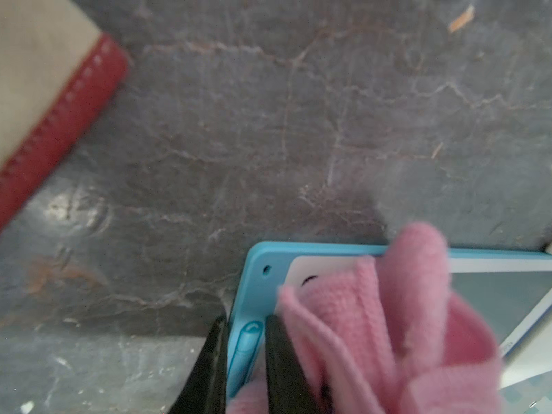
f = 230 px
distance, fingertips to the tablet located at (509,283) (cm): 18.2
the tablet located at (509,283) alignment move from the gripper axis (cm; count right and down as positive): [17.4, 2.4]
